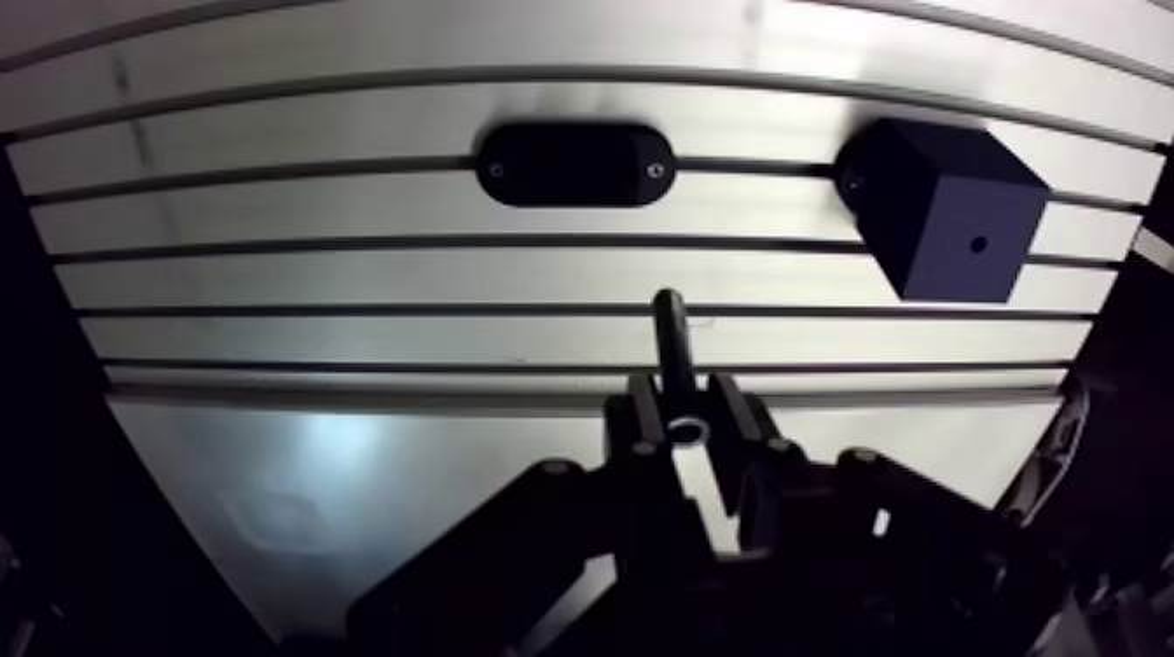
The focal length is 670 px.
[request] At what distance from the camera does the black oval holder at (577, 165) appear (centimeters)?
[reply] 32.9
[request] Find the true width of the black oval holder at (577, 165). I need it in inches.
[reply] 1.8
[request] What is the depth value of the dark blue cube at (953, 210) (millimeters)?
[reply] 280
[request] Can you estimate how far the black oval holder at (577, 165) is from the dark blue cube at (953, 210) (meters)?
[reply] 0.189
